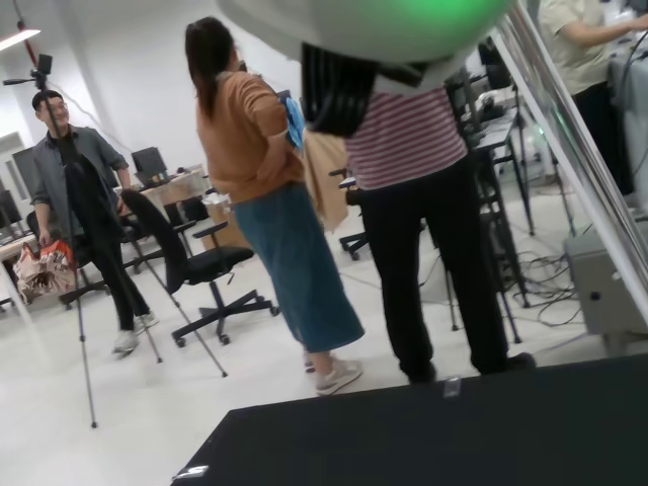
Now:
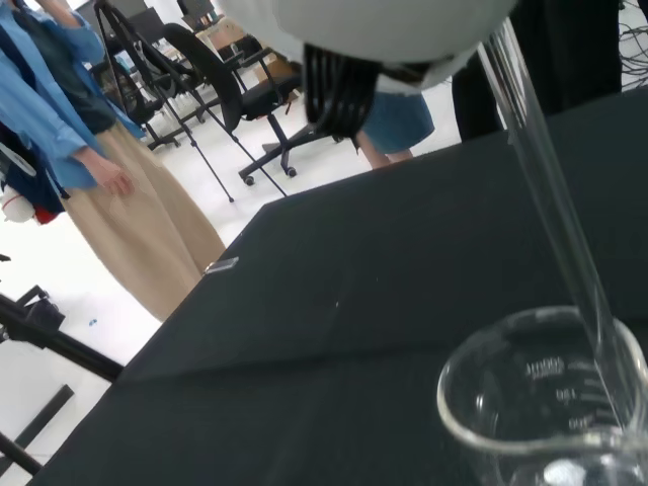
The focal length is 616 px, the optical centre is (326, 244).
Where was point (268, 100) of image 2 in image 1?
[213, 269]
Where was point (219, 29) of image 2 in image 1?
[169, 189]
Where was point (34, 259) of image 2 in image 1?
out of view
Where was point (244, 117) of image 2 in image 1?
[187, 282]
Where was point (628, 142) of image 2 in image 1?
[535, 415]
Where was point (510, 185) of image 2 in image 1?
[447, 436]
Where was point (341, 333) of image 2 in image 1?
out of view
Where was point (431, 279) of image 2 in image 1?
out of view
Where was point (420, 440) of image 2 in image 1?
out of view
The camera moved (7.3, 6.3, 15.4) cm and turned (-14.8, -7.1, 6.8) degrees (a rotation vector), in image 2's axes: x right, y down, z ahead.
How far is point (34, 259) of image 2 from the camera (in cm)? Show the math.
In image 1: out of view, so can't triangulate
Depth: about 455.4 cm
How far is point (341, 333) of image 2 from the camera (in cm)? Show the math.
In image 1: out of view, so can't triangulate
Depth: about 46.9 cm
